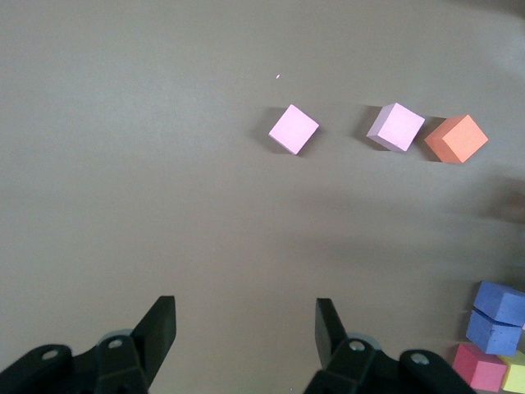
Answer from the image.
the move, not forward, that aims the claw at the pink block at (294, 129)? No need to be exact.
=> 6 centimeters to the right and 15 centimeters up, then it's aligned.
how far in front of the tool tip is the pink block at (294, 129), along the approach
No need to be exact.
=> About 39 centimeters, forward only.
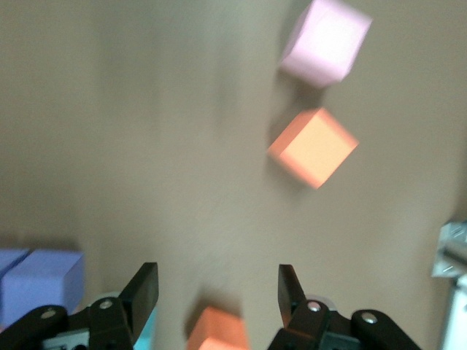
the move, not forward, that aims the claw at the orange block at (217, 331)? No need to be exact.
=> 1 centimeter to the left and 14 centimeters down, then it's aligned.
how far in front of the tool tip is the orange block at (217, 331), along the approach
No need to be exact.
=> About 17 centimeters, forward only.
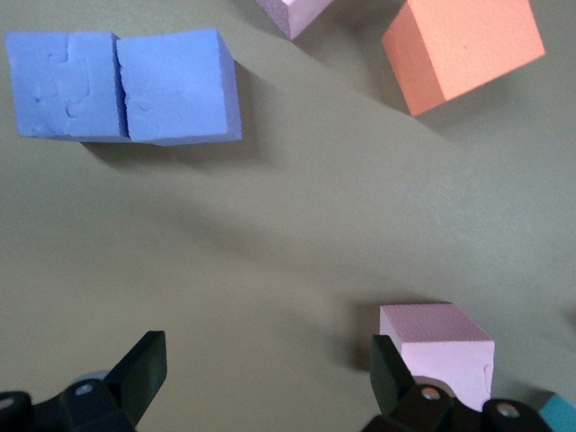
the move, not forward, that aims the claw at the orange block at (446, 47)? No need to be exact.
=> 10 centimeters to the right and 15 centimeters up, then it's aligned.
how far in front of the tool tip is the pink block at (441, 344), along the approach
No need to be exact.
=> About 6 centimeters, forward only.
